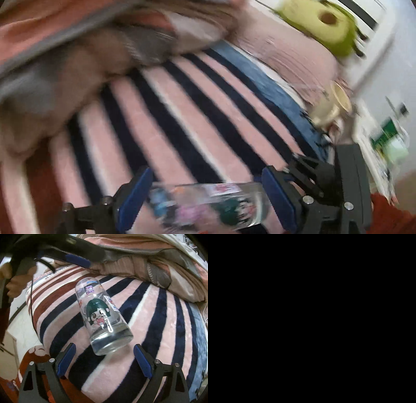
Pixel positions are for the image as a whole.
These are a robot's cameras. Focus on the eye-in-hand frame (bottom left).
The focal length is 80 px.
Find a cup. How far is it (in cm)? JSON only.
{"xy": [101, 317], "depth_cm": 9.6}
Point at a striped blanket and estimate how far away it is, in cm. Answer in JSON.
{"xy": [149, 333], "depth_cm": 12.7}
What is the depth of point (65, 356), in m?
0.076
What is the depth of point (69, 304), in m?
0.186
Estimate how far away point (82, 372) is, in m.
0.098
